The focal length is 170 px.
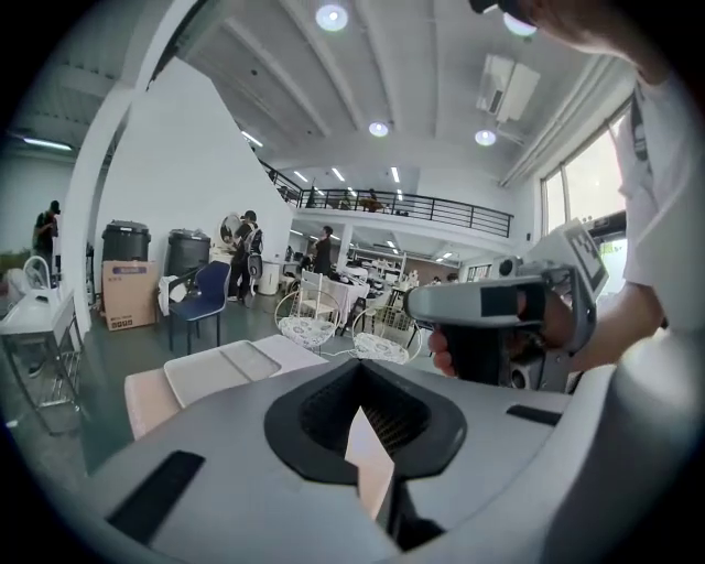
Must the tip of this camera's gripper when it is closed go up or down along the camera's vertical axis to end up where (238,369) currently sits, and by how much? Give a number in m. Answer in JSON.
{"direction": "down", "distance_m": 0.204}

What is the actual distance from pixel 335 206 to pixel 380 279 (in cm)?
333.4

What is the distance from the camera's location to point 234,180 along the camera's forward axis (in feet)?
7.565

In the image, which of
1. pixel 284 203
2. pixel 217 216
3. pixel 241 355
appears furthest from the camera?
pixel 284 203

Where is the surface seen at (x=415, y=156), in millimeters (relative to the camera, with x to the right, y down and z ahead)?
(1936, -3974, 4482)

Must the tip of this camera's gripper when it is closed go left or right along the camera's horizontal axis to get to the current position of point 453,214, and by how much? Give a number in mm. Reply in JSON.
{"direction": "right", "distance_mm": 2928}

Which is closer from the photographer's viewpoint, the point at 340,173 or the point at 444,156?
the point at 444,156

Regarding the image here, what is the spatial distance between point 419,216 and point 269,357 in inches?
215.67

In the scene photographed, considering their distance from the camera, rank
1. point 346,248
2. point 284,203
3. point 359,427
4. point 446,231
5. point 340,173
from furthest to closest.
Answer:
1. point 340,173
2. point 346,248
3. point 446,231
4. point 284,203
5. point 359,427

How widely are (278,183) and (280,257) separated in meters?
3.514

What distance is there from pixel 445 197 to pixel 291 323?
5.414 meters

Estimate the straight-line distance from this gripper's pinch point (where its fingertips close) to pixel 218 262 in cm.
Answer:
170.3

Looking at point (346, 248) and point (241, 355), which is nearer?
point (241, 355)

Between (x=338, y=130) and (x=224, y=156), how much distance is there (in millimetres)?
4860

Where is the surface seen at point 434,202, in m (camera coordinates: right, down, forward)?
(2.415, -2.388, 4.558)

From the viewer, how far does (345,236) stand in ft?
17.843

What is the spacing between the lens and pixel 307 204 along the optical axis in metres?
6.115

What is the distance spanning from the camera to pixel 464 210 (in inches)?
168.37

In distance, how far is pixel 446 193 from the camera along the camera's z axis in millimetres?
4418

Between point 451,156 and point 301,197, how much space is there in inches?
218.67

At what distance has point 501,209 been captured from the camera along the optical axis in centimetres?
393.3

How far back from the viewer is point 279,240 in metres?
3.812

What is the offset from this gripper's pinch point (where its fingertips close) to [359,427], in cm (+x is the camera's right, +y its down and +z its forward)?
(0.1, 30.7, 21.5)

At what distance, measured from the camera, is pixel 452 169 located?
13.869ft

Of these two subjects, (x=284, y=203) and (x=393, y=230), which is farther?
(x=393, y=230)

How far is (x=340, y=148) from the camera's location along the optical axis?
5.174 metres

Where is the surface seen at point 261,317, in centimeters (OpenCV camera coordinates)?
(-135.9, 55.0, 218.2)
